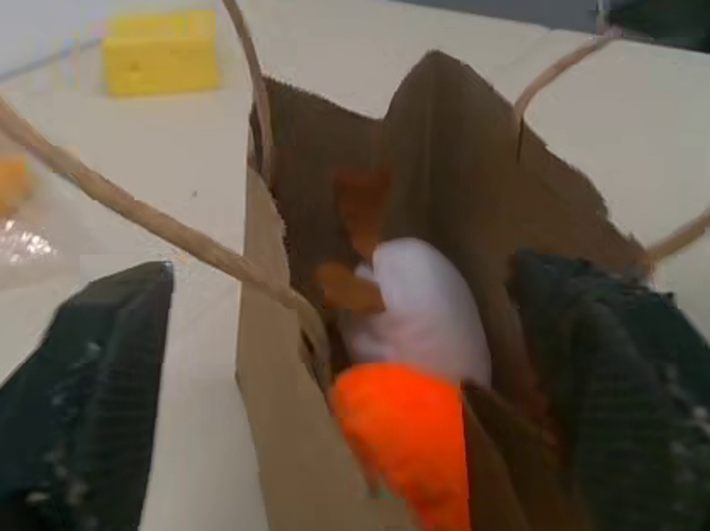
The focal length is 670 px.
(1) Work out how far the surface at (157,324) is from the surface at (398,104).
Options: 3 inches | 6 inches
Solution: 6 inches
(2) Work out how far the surface at (624,372) is from the surface at (87,345).
Options: 10 inches | 22 inches | 5 inches | 2 inches
Solution: 2 inches
(3) Work out how far the surface at (396,243) is from the surface at (680,357).
Options: 7 inches | 2 inches | 1 inch | 3 inches
Solution: 7 inches
